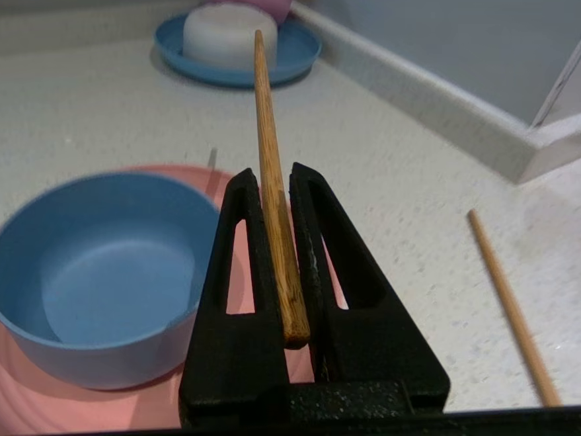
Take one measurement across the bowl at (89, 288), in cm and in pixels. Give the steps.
True size ≈ 11.3 cm
Edge pixels: (67, 381), (118, 172)
Size in the image = √((118 - 67)² + (381 - 172)²) = 215 px
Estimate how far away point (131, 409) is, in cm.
19.7
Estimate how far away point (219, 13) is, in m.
0.472
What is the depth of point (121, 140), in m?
0.376
